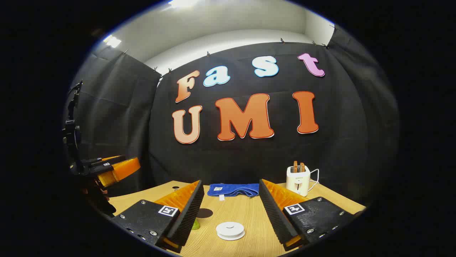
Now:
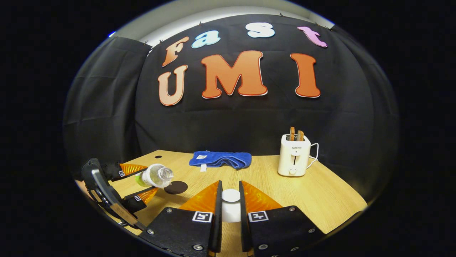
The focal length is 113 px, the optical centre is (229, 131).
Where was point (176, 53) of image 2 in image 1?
[188, 89]
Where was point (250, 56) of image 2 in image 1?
[259, 101]
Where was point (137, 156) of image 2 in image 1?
[153, 185]
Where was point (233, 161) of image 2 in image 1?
[247, 191]
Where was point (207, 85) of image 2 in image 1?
[222, 128]
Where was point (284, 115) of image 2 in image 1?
[288, 151]
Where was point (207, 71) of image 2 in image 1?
[221, 114]
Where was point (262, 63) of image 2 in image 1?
[269, 106]
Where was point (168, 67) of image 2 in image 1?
[182, 104]
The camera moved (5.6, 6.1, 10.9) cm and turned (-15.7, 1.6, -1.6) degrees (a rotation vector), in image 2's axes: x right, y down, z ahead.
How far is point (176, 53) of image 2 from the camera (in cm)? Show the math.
In image 1: (188, 89)
Lens distortion: too large to triangulate
Estimated depth ≈ 59.2 cm
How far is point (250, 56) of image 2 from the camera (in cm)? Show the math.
In image 1: (259, 101)
Lens distortion: too large to triangulate
Estimated depth ≈ 46.1 cm
